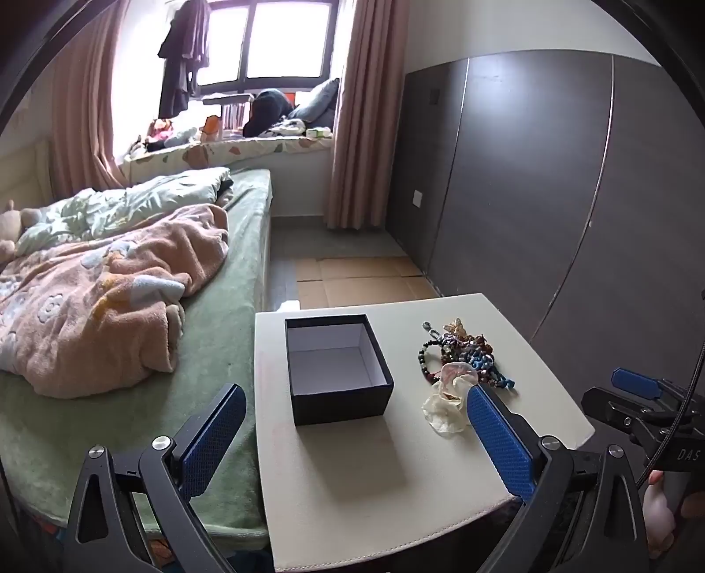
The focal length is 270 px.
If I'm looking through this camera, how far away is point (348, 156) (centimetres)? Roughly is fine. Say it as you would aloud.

One hundred forty-seven centimetres

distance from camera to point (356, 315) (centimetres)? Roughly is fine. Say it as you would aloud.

Thirty-five centimetres

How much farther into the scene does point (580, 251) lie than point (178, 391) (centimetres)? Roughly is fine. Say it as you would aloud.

Twenty-seven centimetres

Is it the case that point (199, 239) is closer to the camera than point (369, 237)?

Yes

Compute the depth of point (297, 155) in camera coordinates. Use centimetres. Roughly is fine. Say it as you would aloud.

One hundred fifty-three centimetres

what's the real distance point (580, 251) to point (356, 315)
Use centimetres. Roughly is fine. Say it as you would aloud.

Sixty-seven centimetres

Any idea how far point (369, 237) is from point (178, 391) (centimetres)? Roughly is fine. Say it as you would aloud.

One hundred sixty-seven centimetres

